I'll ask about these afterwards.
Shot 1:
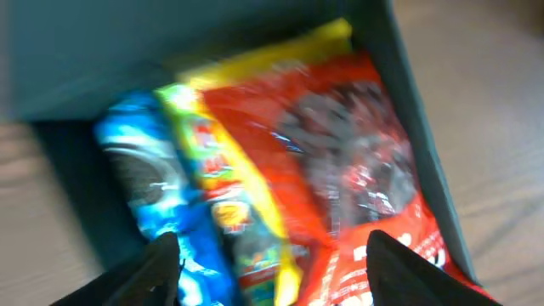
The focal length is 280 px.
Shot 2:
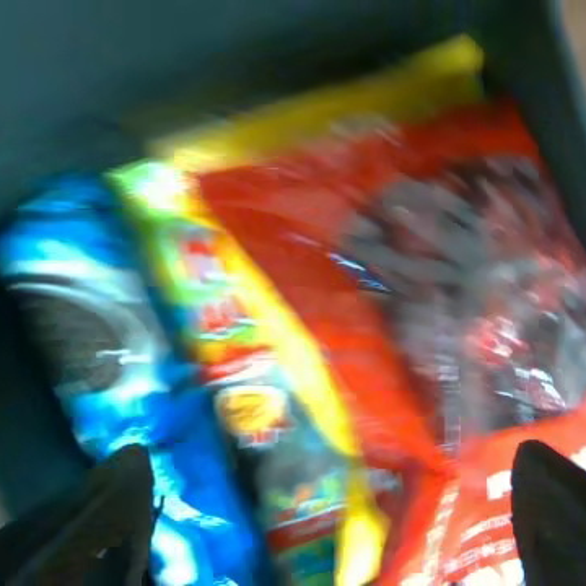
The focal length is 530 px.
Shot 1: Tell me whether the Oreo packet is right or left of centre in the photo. left
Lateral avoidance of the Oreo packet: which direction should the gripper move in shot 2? right
